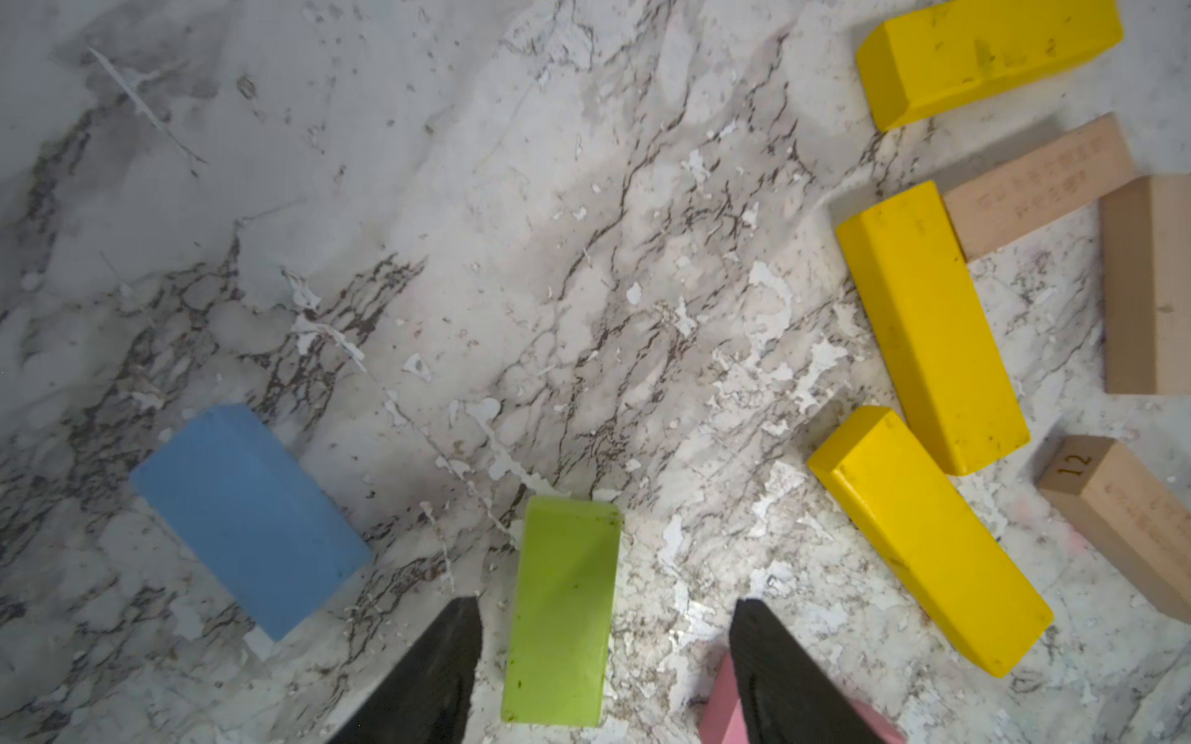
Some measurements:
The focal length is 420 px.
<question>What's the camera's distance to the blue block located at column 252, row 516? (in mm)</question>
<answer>Close to 119 mm.</answer>
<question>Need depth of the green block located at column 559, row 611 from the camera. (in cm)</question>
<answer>Somewhere near 12.6 cm.</answer>
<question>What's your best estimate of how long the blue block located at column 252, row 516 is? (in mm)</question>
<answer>Best guess, 61 mm.</answer>
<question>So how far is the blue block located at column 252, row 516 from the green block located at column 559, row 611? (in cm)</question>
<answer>The distance is about 9.2 cm.</answer>
